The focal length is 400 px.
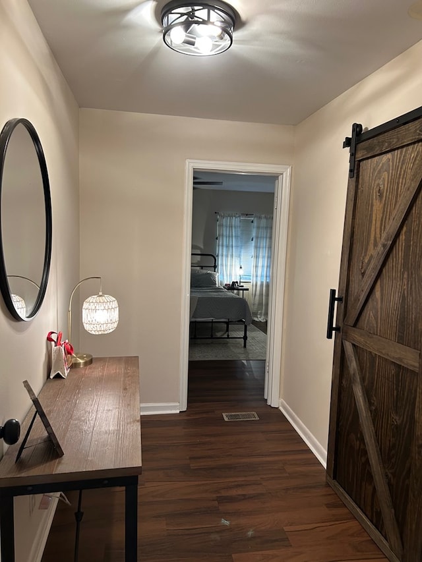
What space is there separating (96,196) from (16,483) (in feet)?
7.58

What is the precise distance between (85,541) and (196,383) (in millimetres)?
2205

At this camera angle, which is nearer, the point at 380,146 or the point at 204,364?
the point at 380,146

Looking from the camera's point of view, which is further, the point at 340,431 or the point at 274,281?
the point at 274,281

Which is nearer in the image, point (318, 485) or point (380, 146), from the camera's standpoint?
point (380, 146)

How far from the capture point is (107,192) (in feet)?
10.2

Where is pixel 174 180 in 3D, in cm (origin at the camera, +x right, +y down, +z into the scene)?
(-30, -82, 320)

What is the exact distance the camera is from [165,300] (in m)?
3.29

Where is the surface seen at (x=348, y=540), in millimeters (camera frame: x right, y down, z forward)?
(692, 1307, 1989)

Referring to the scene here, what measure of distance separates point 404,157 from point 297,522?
76.0 inches

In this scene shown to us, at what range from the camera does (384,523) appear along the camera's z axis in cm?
192

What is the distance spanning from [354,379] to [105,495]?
1563 mm

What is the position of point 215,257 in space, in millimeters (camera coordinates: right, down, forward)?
(81, -438, 7508)

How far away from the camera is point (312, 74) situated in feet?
7.38

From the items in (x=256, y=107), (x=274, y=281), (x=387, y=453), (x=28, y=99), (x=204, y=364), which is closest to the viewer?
(x=28, y=99)

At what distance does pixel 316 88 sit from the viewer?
2463mm

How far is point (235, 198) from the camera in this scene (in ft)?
25.0

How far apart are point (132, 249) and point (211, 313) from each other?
251 cm

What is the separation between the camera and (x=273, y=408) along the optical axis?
352 cm

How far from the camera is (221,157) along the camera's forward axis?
323cm

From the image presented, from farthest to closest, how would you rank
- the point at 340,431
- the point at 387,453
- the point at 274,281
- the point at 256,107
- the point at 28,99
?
1. the point at 274,281
2. the point at 256,107
3. the point at 340,431
4. the point at 387,453
5. the point at 28,99

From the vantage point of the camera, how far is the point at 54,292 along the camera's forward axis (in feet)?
7.09

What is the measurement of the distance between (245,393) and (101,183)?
7.63 feet
